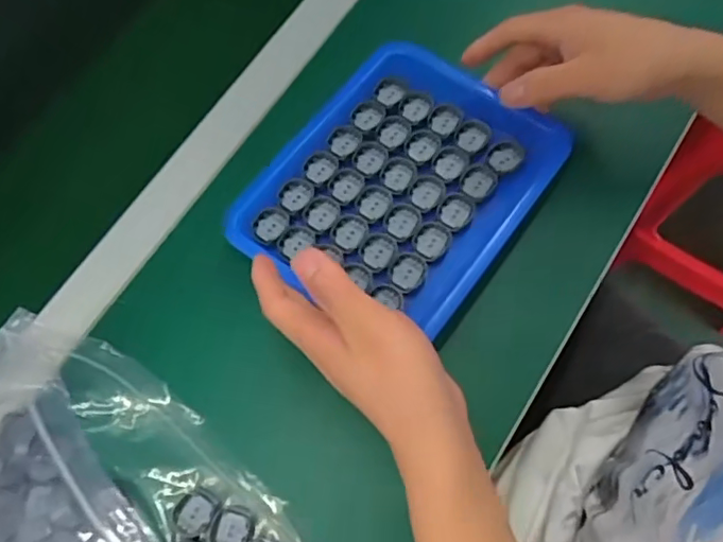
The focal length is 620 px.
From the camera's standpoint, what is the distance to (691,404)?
1.330ft

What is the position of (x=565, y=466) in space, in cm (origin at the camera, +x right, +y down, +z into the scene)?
(15.9, 15.3, 48.3)

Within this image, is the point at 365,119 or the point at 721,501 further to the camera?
the point at 365,119

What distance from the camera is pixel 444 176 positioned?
1.505 feet

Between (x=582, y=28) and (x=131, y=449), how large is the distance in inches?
15.98

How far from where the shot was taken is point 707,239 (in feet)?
3.13

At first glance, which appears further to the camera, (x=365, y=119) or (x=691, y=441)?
(x=365, y=119)

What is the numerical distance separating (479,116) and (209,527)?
13.95 inches

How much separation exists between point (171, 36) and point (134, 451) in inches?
17.40

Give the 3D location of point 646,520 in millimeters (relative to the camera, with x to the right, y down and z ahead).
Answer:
(159, 140, 346)

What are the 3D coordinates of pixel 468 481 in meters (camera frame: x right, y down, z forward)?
(0.055, 0.108, 0.317)

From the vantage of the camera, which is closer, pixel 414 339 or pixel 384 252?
pixel 414 339

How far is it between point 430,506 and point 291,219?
0.23 metres

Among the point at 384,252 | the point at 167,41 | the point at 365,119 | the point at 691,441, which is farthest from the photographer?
the point at 167,41

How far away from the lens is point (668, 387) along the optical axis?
17.35 inches

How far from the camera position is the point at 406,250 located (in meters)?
0.44

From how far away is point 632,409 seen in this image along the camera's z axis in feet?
1.65

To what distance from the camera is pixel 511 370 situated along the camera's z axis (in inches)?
21.20

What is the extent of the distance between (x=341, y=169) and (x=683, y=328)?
835 mm

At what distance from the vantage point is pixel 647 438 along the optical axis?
409 millimetres

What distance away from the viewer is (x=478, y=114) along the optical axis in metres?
0.48

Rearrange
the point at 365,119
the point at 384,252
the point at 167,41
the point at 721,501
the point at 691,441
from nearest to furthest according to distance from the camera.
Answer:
the point at 721,501 < the point at 691,441 < the point at 384,252 < the point at 365,119 < the point at 167,41

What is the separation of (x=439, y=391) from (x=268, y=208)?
0.690 feet
